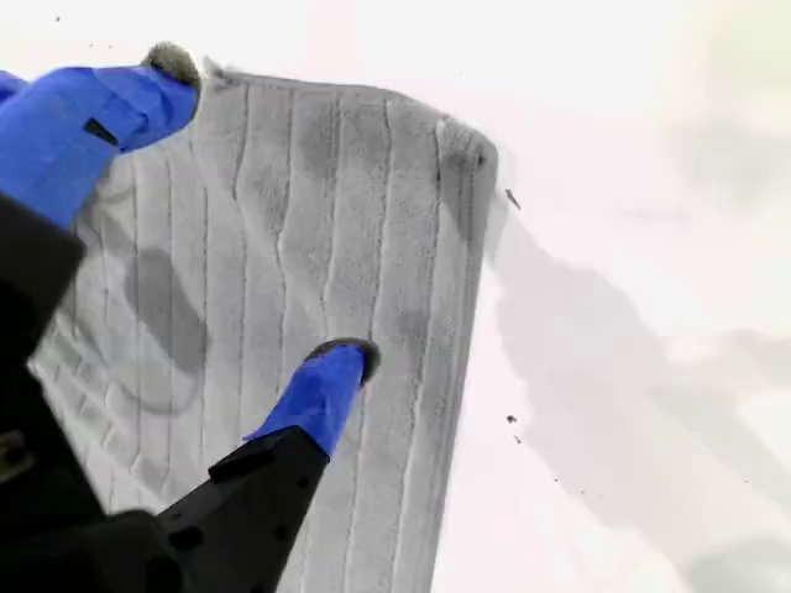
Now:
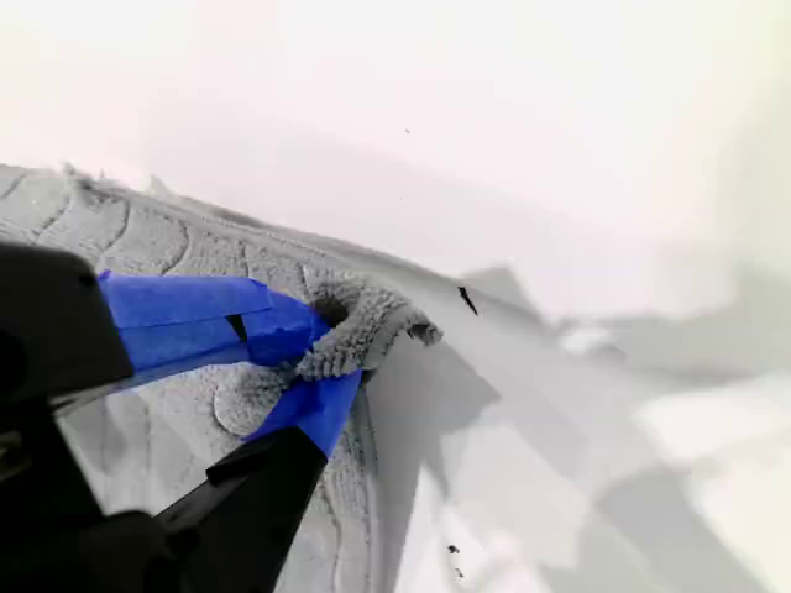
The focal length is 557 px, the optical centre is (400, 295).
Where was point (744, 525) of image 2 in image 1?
out of view
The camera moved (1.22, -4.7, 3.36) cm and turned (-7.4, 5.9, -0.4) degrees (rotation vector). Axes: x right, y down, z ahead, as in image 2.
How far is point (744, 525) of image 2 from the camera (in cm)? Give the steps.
Match in image 1: out of view, so can't triangulate
Depth by eye ≈ 15.5 cm
